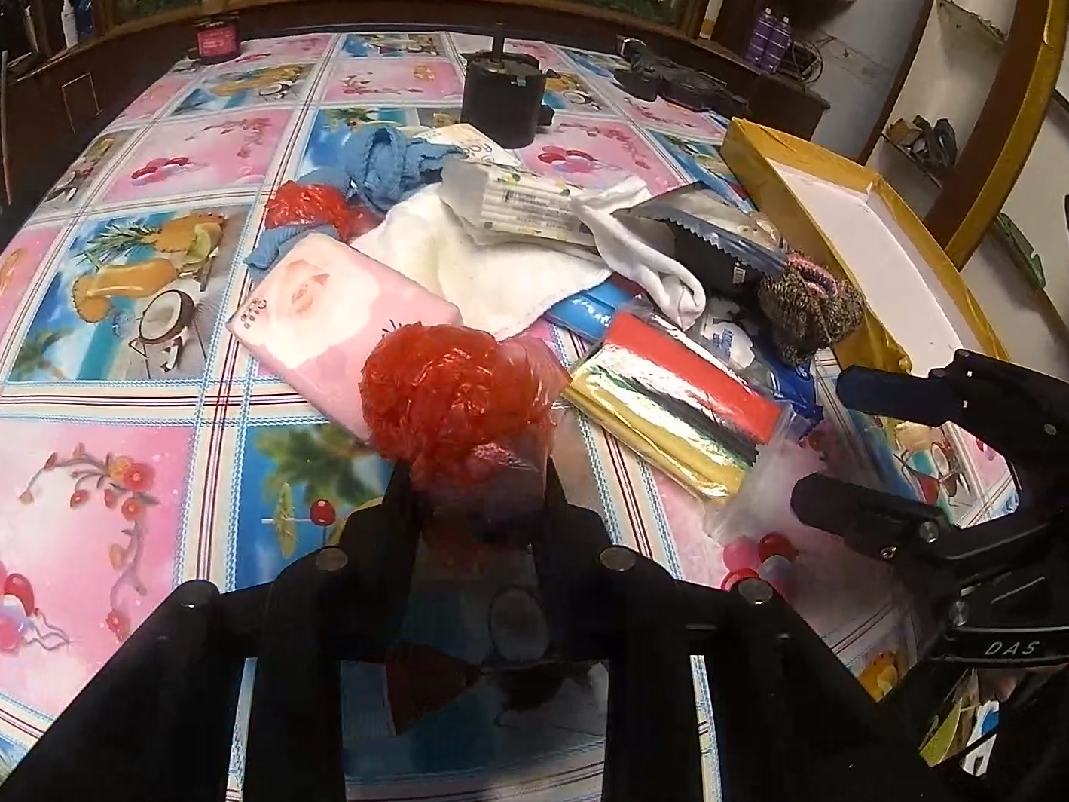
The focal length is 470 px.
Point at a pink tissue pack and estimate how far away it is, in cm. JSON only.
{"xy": [338, 316], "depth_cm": 15.5}
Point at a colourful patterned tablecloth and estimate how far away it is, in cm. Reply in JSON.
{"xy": [118, 497], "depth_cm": 12.8}
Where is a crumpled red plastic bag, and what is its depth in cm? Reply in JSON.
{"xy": [454, 399], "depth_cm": 10.6}
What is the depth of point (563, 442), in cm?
16.9
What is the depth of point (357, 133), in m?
0.21
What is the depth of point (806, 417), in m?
0.16
